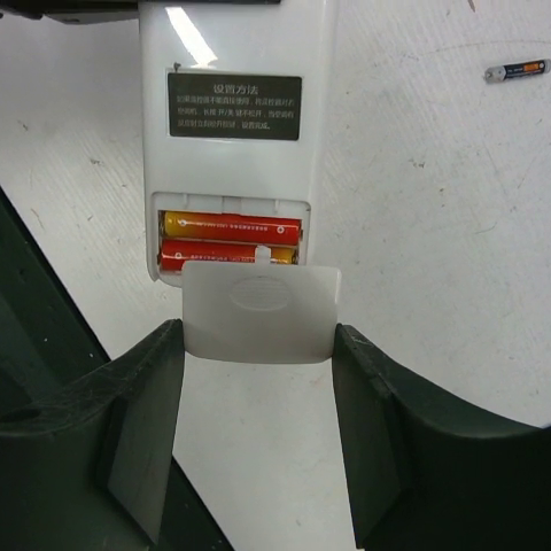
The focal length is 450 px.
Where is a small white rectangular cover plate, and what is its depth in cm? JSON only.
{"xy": [247, 312], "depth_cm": 14.6}
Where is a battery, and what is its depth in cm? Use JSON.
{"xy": [262, 230], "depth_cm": 13.6}
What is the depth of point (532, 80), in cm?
31.7
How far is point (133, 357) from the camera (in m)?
0.11
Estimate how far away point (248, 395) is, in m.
0.35
